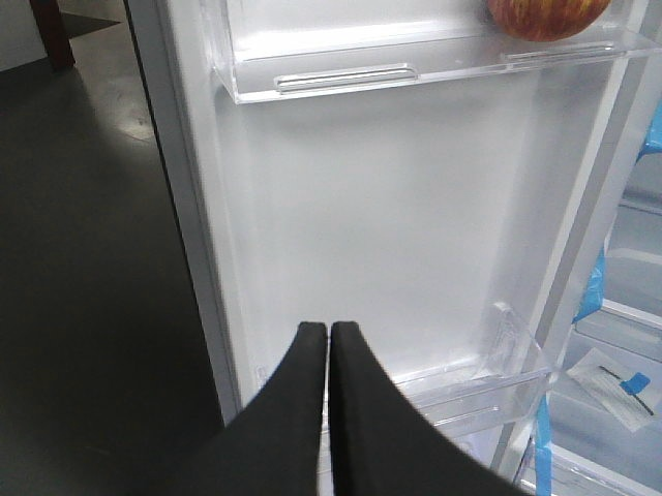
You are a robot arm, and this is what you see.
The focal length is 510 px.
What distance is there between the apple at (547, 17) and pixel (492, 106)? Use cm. about 10.9 cm
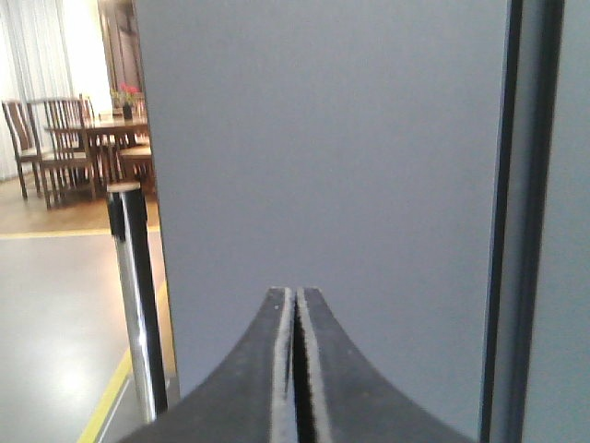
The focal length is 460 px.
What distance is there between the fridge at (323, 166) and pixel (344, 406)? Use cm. about 45.8 cm
